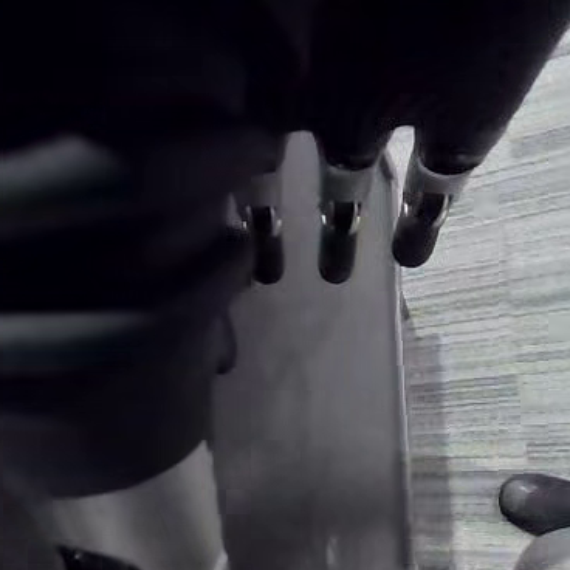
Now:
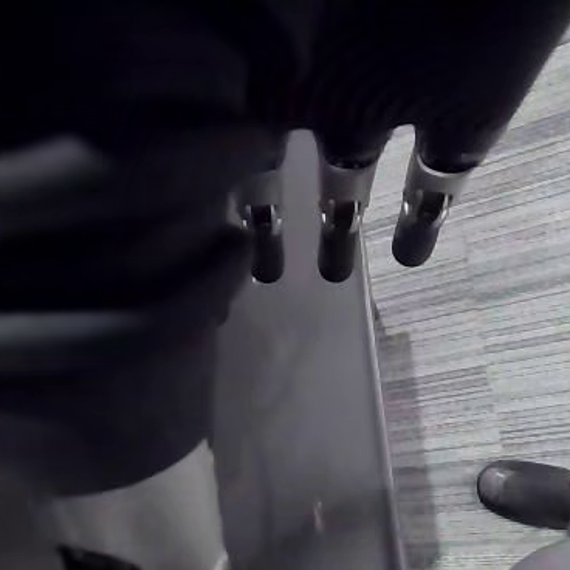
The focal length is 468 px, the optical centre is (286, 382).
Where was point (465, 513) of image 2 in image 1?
[484, 524]
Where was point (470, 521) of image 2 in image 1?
[488, 532]
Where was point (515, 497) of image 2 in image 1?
[537, 512]
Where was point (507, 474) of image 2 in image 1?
[531, 488]
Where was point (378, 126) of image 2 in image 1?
on the gripper
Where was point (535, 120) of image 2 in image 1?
out of view
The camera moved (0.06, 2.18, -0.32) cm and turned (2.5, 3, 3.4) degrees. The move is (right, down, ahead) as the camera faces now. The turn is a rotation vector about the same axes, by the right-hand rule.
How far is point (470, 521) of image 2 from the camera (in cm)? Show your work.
Same point in image 1: (488, 532)
Lens distortion: small
Corrected for the turn = (488, 532) rotated by (-2.5, -3, -3.4) degrees = (471, 540)
Disparity in y = 540 - 521 = 19 px
Pixels from centre = 540 - 382 = 158 px
Depth = (focal length * move down - pixels from centre * move ahead) / disparity = (468 * 2.18 - 158 * (-0.32)) / 19 = (1020.24 - (-50.56)) / 19 = 1070.8 / 19 = 56.4 cm
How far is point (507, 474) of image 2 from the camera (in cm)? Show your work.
Same point in image 1: (531, 488)
Lens distortion: small
Corrected for the turn = (531, 488) rotated by (-2.5, -3, -3.4) degrees = (509, 493)
Disparity in y = 493 - 474 = 19 px
Pixels from centre = 493 - 382 = 111 px
Depth = (focal length * move down - pixels from centre * move ahead) / disparity = (468 * 2.18 - 111 * (-0.32)) / 19 = (1020.24 - (-35.52)) / 19 = 1055.76 / 19 = 55.6 cm
